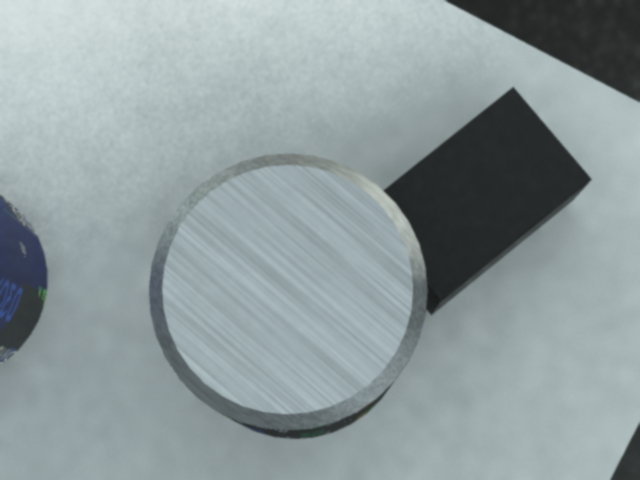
Query: Depth check: which is nearer the camera, the can at (288, 294) or the box at (485, 193)?
Result: the can
Query: how about point (340, 147), is it farther than 200 mm from the camera
Reply YES or NO.
Result: YES
Query: In this picture, how far from the camera is point (322, 162)?
Result: 408 mm
Query: Seen from the camera, which is farther off, point (418, 309) or point (269, 12)?
Result: point (269, 12)
Query: Does point (164, 85) appear closer to the camera than point (236, 223) in this picture? Reply YES or NO.
Result: NO
